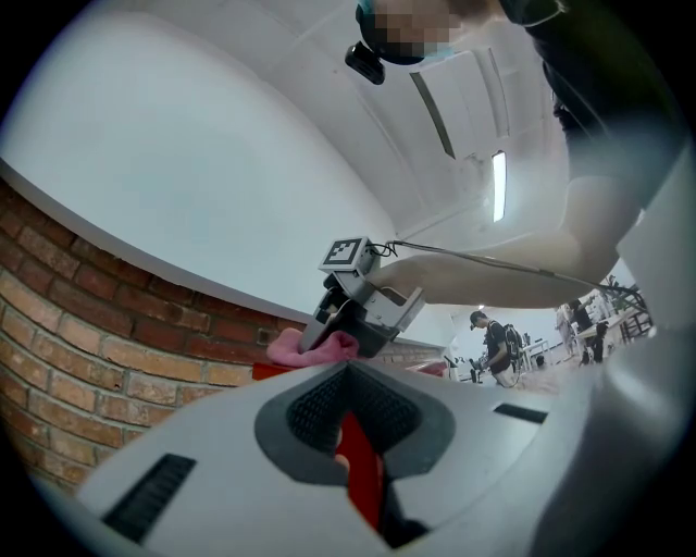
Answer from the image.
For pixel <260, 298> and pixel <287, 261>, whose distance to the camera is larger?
Pixel <287, 261>.

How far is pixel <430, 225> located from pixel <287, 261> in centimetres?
Approx. 208.3 cm.

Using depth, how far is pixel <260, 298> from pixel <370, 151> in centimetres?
Approx. 191.4 cm.

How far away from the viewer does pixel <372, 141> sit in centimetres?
Approx. 140.8 cm.

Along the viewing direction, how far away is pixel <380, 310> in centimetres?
Approx. 18.9 cm.

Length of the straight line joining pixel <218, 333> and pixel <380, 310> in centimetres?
Approx. 40.6 cm.

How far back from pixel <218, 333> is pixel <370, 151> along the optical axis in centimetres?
Approx. 115.8 cm.

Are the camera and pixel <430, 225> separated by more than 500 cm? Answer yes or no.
No.

